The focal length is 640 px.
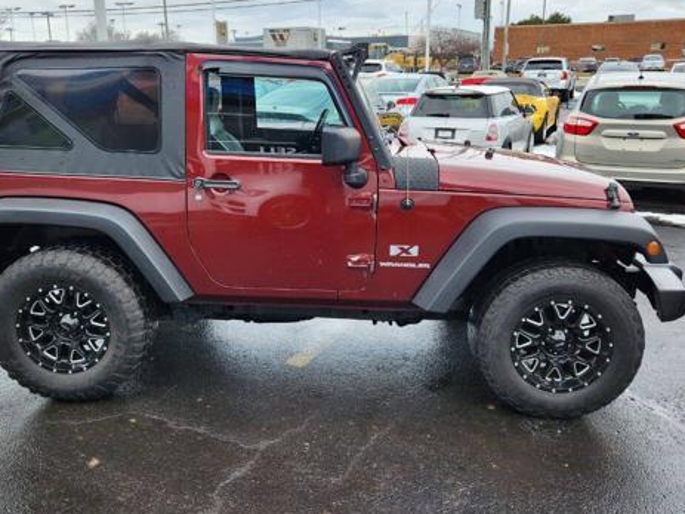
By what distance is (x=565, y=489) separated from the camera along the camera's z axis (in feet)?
9.91

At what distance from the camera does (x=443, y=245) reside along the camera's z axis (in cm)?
341

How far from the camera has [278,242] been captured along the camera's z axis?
3.34 m

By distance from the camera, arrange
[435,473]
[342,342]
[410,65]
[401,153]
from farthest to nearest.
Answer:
[410,65], [342,342], [401,153], [435,473]

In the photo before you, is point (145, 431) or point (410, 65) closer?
point (145, 431)

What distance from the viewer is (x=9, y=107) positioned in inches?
128

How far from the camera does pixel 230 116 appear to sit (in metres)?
3.32

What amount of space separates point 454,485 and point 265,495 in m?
0.86

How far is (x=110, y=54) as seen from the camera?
10.6 feet

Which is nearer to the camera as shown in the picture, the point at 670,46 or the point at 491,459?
the point at 491,459

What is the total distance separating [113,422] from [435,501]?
67.2 inches

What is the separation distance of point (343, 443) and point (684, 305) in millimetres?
1876

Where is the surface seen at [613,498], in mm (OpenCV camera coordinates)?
(1187, 1058, 2984)

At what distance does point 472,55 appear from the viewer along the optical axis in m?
67.2

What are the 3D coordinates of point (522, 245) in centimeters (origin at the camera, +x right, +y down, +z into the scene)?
(101, -7, 369)

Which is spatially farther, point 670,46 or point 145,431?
point 670,46

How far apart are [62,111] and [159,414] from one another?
171 centimetres

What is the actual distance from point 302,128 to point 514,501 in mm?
2067

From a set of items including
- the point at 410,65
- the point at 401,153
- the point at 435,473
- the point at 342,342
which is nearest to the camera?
the point at 435,473

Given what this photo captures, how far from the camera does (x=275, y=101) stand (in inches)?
133

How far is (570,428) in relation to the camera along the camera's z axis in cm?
351

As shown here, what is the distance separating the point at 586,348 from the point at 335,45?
2.53m

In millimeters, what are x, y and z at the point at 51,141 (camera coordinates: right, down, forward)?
(-1558, -616, 3286)
